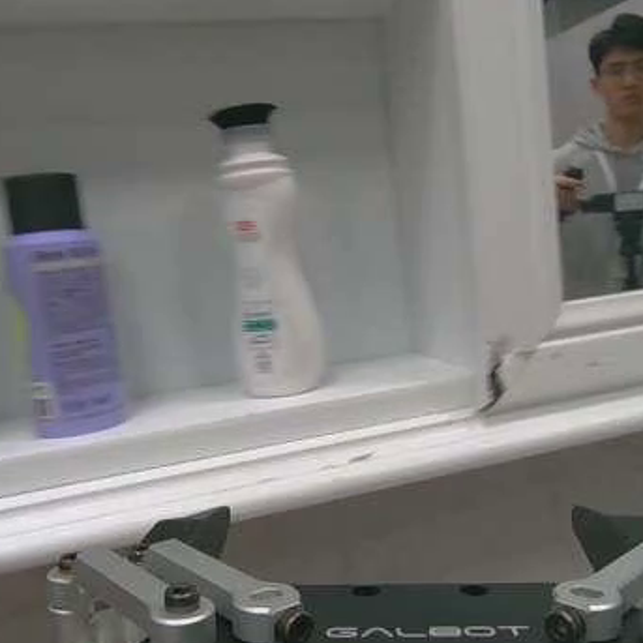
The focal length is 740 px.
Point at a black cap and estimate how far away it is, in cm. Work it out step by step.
Pixel: (44, 199)
Endpoints: (8, 205), (77, 200)
Apparent span = √((77 − 8)² + (205 − 200)²) = 69 px
True span ≈ 3.0 cm
Distance = focal length × true span ÷ apparent span = 740 × 3.0 ÷ 69 = 32.2 cm
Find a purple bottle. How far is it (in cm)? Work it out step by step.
Pixel: (55, 270)
Endpoints: (39, 175), (82, 434)
Apparent span = √((82 − 39)² + (434 − 175)²) = 263 px
True span ≈ 12.1 cm
Distance = focal length × true span ÷ apparent span = 740 × 12.1 ÷ 263 = 34.0 cm
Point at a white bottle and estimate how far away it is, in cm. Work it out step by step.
Pixel: (280, 336)
Endpoints: (252, 103), (286, 394)
Apparent span = √((286 − 252)² + (394 − 103)²) = 293 px
True span ≈ 14.8 cm
Distance = focal length × true span ÷ apparent span = 740 × 14.8 ÷ 293 = 37.4 cm
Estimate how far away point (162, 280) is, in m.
0.421
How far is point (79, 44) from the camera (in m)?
0.393
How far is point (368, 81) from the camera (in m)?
0.446
